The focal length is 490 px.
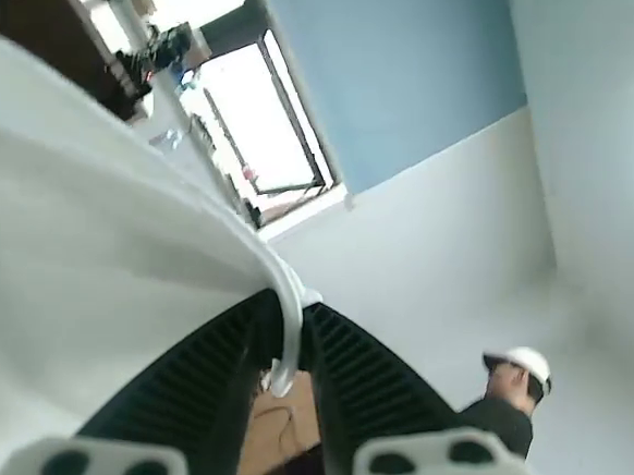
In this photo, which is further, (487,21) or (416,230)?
(416,230)

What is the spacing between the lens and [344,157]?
2.247m

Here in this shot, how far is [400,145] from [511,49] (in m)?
0.609

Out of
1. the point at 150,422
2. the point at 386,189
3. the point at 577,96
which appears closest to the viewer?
the point at 150,422

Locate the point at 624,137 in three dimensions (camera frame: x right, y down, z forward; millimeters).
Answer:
(1148, -372, 1837)

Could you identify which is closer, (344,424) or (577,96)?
(344,424)

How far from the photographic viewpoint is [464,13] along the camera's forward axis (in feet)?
6.592

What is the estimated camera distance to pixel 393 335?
2.869 metres

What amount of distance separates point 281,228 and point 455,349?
1.363 metres

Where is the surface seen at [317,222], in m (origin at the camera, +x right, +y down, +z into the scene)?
(0.003, -0.074, 2.448)

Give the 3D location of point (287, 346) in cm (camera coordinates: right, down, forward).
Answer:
(-0.8, 2.8, 12.7)

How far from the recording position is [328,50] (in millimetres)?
1997

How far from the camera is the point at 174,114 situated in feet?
6.838

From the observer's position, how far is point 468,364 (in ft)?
9.937

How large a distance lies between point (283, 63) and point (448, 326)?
1.762m

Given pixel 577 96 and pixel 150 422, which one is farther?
pixel 577 96

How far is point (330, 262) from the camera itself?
2575 millimetres

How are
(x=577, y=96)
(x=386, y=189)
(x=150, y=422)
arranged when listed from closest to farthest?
(x=150, y=422) < (x=577, y=96) < (x=386, y=189)

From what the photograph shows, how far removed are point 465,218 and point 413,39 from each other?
0.960 meters

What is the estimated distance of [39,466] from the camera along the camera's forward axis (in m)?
0.071

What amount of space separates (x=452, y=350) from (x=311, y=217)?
128.0 cm

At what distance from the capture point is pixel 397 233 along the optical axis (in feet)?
8.318

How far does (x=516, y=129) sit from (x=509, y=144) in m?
0.077
